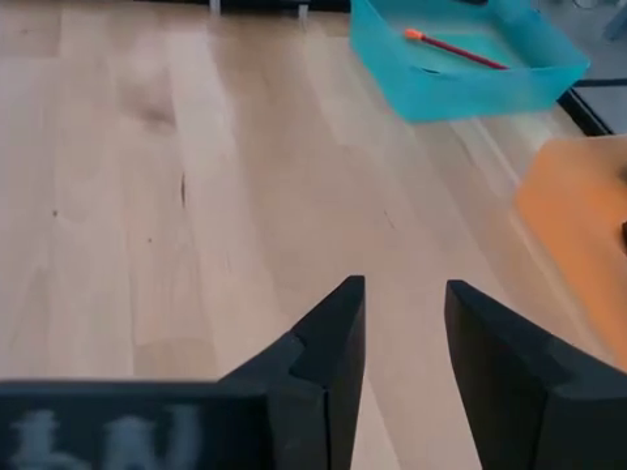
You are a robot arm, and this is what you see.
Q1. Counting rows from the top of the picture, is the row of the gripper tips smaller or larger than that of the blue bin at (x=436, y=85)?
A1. Larger

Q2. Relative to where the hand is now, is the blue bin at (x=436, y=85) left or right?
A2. Right

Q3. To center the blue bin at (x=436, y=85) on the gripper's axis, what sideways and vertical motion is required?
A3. Right: 7 cm; up: 5 cm

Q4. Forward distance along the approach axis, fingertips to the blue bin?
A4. 36 cm

